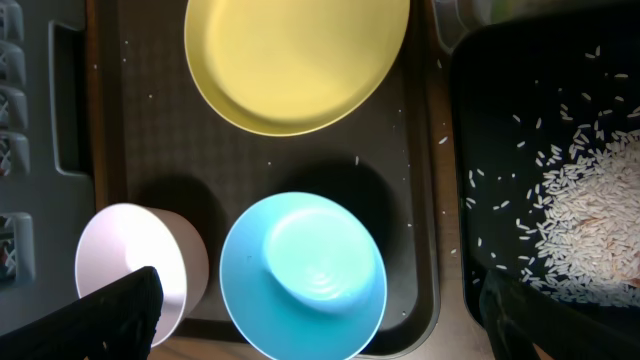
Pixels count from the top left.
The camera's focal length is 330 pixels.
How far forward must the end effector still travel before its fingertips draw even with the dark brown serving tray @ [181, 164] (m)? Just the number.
0.208
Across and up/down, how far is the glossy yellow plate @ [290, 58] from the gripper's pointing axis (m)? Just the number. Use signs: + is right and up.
[-0.023, 0.050]
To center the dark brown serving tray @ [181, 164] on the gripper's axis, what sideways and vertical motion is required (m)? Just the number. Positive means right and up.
[-0.128, -0.042]
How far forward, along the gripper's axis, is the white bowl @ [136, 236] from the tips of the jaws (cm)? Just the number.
18.0
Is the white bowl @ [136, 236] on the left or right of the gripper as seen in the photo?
left
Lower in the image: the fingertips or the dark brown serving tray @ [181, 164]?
the fingertips
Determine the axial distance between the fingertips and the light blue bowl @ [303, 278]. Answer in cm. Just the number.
13.5
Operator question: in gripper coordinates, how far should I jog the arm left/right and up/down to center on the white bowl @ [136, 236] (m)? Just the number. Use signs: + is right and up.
[-0.171, -0.104]
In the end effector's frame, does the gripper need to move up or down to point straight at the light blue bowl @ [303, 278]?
down
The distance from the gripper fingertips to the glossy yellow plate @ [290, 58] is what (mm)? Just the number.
219
